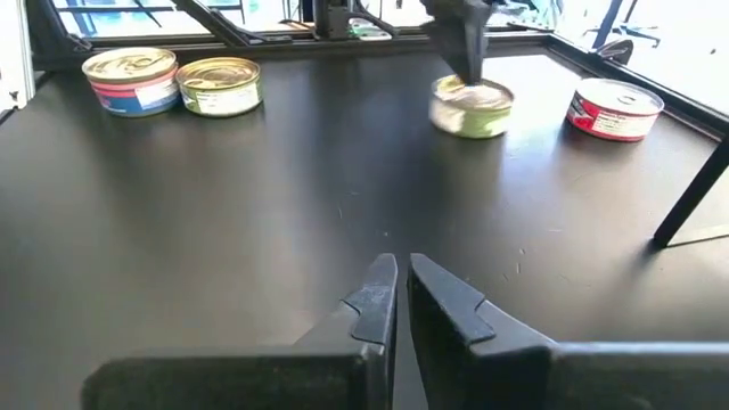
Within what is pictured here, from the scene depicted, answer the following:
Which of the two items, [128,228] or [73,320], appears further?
[128,228]

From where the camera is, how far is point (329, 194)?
304 millimetres

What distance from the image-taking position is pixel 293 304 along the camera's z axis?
22.3 centimetres

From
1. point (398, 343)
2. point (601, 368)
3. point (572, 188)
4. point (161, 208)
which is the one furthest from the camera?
point (572, 188)

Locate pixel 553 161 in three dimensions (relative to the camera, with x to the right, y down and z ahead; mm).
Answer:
(177, -44, 357)

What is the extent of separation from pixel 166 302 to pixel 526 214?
26.2cm

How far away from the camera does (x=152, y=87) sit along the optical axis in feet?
1.221

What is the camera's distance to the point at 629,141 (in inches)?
15.39

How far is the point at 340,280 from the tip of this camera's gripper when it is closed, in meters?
0.135

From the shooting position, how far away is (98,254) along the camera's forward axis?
245 millimetres

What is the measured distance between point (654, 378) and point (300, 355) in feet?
0.111

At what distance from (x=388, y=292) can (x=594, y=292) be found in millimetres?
218

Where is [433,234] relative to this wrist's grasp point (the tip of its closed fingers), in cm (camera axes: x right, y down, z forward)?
(3.6, 0.2, 16.4)

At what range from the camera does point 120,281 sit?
22.9 cm

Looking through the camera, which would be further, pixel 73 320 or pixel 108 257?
pixel 108 257

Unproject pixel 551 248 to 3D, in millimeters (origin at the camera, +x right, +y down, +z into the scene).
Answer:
(131, 31, 267)

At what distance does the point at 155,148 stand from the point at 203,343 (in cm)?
22.1

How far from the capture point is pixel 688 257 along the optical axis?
267 millimetres

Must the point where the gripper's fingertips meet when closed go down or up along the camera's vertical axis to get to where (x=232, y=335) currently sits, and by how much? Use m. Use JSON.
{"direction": "down", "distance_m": 0.054}

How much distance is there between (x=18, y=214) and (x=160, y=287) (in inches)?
5.65

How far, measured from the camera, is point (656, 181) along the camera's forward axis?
33.7 centimetres

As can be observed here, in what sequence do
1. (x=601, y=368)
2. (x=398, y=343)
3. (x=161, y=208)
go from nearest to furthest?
(x=601, y=368) → (x=398, y=343) → (x=161, y=208)

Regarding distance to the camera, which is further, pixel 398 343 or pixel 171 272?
pixel 171 272

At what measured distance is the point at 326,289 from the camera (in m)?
0.232

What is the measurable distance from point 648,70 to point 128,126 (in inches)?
25.98

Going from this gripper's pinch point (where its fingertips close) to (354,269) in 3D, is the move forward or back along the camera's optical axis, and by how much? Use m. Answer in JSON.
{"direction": "forward", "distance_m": 0.136}

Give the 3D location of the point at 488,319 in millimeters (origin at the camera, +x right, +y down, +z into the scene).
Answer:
(21, 20, 67)
